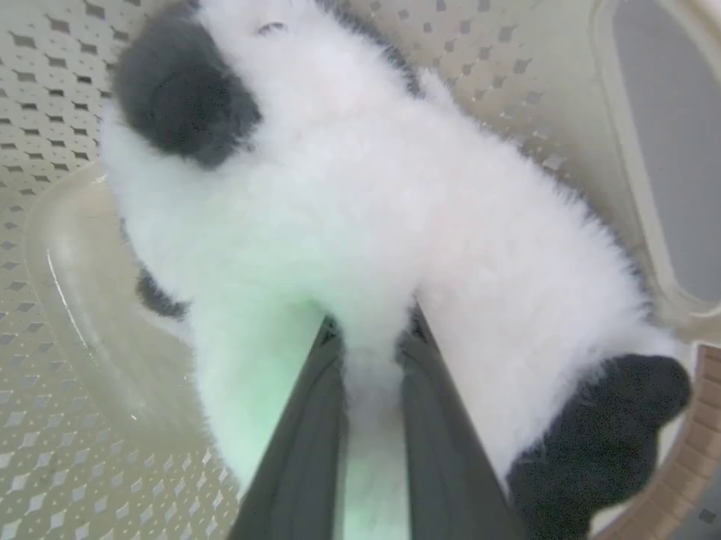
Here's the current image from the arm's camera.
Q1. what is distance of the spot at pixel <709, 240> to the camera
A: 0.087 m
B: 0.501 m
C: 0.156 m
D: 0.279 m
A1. D

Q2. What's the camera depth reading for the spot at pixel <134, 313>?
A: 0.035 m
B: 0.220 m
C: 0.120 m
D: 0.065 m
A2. B

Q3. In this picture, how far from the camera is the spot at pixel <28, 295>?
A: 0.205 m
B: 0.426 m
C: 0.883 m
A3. A

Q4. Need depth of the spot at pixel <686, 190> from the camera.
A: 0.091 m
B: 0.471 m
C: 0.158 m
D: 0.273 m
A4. D

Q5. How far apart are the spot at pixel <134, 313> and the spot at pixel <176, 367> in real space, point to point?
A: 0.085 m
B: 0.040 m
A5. B

